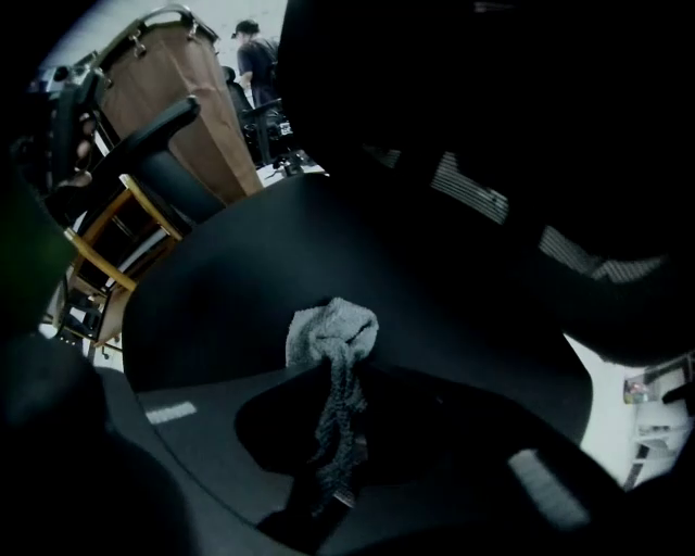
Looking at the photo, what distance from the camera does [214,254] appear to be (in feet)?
0.534

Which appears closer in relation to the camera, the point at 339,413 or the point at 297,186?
the point at 339,413

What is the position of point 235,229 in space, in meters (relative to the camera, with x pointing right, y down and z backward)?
(-0.146, -0.064, -0.181)

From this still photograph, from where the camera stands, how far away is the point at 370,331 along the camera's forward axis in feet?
0.379

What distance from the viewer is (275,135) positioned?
726mm

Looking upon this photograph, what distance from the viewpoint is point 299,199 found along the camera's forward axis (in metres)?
0.206

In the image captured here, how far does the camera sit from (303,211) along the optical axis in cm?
19.1

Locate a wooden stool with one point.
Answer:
(103,244)

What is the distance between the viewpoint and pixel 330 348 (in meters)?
0.101

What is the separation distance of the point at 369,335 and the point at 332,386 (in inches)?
1.71

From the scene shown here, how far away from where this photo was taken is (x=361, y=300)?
0.419ft

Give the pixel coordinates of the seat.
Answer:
[240, 294]

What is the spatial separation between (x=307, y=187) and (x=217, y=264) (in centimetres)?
16.2

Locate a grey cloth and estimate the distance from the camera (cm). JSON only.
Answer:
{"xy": [333, 336], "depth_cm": 10.7}

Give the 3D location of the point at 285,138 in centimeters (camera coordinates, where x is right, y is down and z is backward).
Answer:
(-37.4, -82.7, -74.9)

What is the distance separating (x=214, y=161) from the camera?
13.62 inches

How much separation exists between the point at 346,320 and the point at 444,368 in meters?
0.077

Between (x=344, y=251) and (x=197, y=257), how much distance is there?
0.188 metres

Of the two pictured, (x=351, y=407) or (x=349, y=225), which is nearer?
(x=351, y=407)

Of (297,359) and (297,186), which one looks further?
(297,186)
